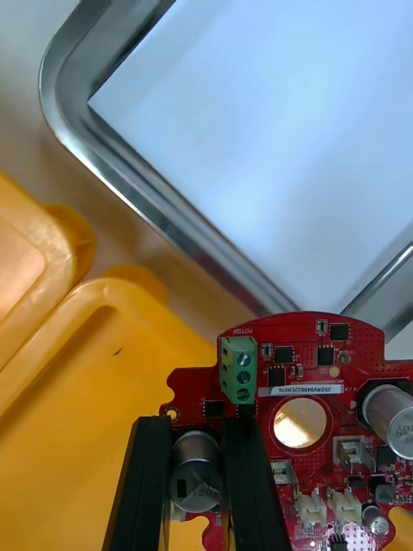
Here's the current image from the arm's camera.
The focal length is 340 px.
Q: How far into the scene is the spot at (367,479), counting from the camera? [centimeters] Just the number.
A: 11.6
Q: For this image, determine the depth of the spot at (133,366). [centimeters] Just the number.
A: 24.2
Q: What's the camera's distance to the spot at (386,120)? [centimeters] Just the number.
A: 21.0
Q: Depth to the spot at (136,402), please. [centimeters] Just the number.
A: 24.8
